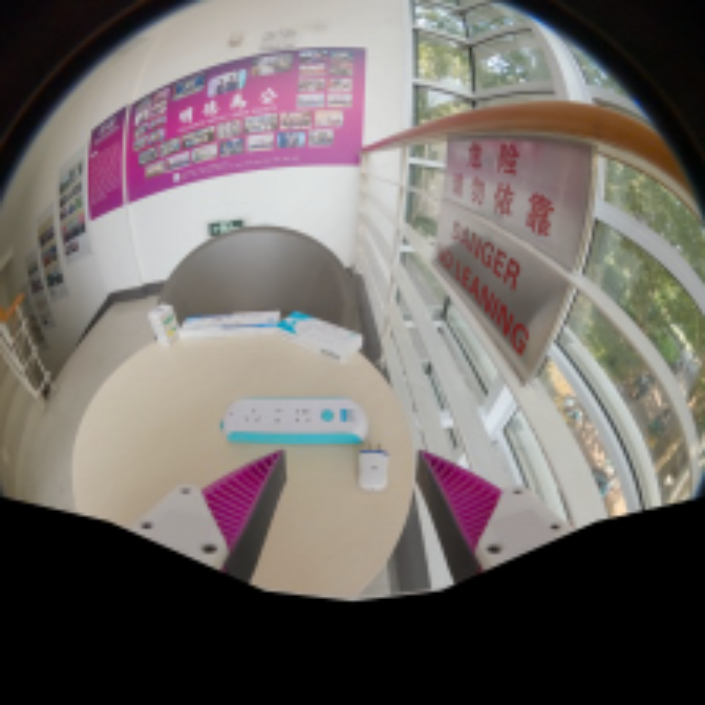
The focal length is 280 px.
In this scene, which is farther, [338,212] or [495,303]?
[338,212]

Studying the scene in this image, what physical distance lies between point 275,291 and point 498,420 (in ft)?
5.503

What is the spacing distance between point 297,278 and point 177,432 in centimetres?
86.4

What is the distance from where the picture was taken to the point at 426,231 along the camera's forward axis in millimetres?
2337

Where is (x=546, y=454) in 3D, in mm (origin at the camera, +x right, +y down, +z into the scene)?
(206, 110, 223)

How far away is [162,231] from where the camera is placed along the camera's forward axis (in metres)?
1.909

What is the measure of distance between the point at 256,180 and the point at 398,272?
1616 mm

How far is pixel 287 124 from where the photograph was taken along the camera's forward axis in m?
1.483

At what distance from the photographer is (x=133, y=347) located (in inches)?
66.54

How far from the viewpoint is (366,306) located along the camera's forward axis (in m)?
1.584

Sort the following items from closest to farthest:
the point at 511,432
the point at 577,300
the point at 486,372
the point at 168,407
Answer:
the point at 168,407, the point at 577,300, the point at 511,432, the point at 486,372

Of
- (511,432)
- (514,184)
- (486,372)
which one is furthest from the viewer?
(486,372)

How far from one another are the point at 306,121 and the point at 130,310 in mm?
2436

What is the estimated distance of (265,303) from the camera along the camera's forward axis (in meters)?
1.094

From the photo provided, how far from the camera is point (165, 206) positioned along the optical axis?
1.753 m

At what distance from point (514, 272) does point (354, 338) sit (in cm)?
29.5

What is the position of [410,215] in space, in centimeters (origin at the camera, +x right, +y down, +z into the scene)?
(51.9, -122.0, 222.7)

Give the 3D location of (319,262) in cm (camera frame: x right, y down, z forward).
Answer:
(-13.5, -35.8, 107.0)

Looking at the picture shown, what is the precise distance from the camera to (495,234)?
0.343m

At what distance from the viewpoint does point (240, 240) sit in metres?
1.026

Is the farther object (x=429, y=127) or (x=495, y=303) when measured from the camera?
(x=429, y=127)

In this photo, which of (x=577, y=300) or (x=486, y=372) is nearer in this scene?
(x=577, y=300)

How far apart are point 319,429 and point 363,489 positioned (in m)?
0.093
